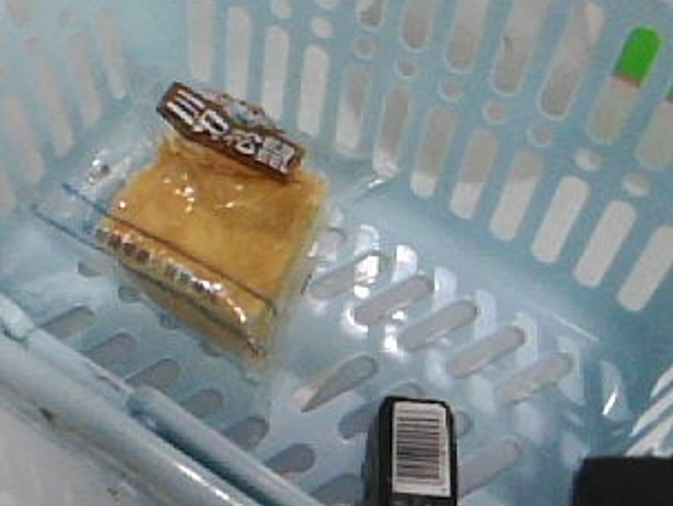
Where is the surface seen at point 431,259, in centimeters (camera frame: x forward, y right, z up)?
(47.5, 4.0, -0.3)

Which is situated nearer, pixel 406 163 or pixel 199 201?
pixel 199 201

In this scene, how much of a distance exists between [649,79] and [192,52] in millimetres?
203

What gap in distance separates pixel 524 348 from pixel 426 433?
97mm

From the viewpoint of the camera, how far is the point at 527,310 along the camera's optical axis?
0.47 meters

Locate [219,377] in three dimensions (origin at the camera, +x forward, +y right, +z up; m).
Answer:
(0.441, -0.047, -0.050)

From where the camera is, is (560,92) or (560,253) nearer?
(560,92)

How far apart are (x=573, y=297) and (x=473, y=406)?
0.06 m

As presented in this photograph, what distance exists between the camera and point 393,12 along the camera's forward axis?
15.72 inches

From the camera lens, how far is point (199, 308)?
41.3 centimetres

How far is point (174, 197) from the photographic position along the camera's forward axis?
1.398 feet

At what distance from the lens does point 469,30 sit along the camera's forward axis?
0.39 m

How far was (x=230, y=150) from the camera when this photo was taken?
429 millimetres

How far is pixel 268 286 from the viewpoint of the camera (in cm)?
41.5

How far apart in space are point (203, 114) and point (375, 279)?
103 mm

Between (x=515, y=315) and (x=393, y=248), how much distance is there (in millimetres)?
59

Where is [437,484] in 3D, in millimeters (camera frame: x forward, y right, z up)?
(367, 33, -76)

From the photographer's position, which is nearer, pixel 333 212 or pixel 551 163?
pixel 551 163

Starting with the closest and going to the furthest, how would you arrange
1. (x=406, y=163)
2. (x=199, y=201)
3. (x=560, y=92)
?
1. (x=560, y=92)
2. (x=199, y=201)
3. (x=406, y=163)

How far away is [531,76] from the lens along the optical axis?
1.266 ft

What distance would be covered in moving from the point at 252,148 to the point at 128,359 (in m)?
0.10

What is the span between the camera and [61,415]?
0.24m

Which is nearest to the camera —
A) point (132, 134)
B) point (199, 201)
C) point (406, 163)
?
point (199, 201)
